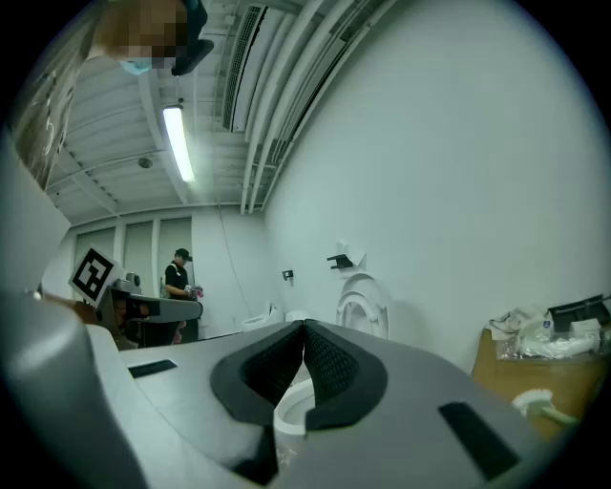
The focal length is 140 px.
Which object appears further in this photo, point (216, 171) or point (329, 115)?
point (216, 171)

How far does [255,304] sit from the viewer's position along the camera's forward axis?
9.120 feet

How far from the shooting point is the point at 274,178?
87.81 inches

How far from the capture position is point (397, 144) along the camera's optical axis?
59.0 centimetres

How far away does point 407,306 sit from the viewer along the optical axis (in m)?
0.618

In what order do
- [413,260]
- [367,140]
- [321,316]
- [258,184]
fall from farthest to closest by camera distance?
[258,184] → [321,316] → [367,140] → [413,260]

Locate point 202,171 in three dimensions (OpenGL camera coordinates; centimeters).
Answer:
(-175.7, 130.9, -204.6)

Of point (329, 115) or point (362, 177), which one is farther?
point (329, 115)

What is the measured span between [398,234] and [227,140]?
2347 mm

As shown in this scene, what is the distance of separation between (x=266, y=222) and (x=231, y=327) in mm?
2344

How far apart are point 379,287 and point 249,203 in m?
3.048

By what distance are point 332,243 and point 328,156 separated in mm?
762

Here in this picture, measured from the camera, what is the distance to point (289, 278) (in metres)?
2.092

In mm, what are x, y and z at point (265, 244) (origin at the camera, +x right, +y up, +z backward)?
(-859, 21, -3245)

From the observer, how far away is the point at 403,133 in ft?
1.780

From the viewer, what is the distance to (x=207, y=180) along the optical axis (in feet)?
7.498

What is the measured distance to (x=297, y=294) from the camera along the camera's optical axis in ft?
6.190
